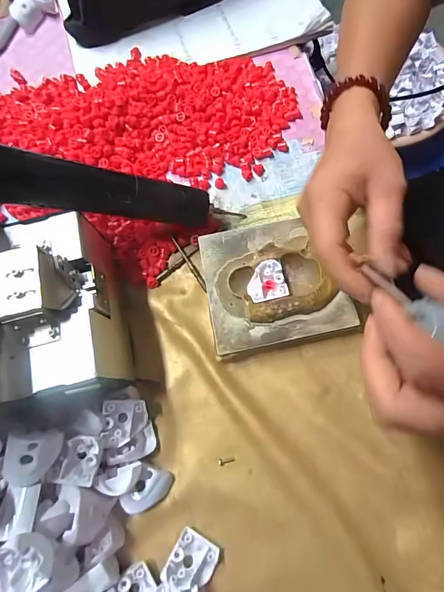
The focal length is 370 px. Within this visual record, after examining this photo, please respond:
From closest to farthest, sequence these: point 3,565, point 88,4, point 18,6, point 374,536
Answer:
1. point 3,565
2. point 374,536
3. point 88,4
4. point 18,6

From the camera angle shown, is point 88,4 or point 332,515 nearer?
point 332,515

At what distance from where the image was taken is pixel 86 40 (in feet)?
1.403

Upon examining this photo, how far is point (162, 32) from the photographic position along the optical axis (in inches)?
17.36

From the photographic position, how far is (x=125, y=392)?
0.970 ft

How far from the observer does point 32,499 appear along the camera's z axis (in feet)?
0.853

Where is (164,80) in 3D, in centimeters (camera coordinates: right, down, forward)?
(-5.8, -22.6, 37.4)

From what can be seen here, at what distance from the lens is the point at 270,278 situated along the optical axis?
30.0 cm

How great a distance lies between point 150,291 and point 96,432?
0.118 m

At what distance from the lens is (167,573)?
265mm

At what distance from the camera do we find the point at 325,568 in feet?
0.897

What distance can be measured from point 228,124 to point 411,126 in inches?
19.56

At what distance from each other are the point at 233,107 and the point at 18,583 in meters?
0.401

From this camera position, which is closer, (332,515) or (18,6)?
(332,515)

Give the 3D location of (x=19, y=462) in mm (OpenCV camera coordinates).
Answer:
(-123, 102, 253)

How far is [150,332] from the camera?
0.331 metres

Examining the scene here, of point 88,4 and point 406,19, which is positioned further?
point 88,4

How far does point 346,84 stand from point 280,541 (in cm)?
33.2

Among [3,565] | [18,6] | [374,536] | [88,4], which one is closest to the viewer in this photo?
[3,565]

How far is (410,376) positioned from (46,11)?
0.587m

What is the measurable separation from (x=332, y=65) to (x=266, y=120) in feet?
1.606

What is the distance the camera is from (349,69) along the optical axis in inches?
10.62

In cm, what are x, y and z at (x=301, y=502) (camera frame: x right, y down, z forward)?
(6.2, 15.3, 28.2)
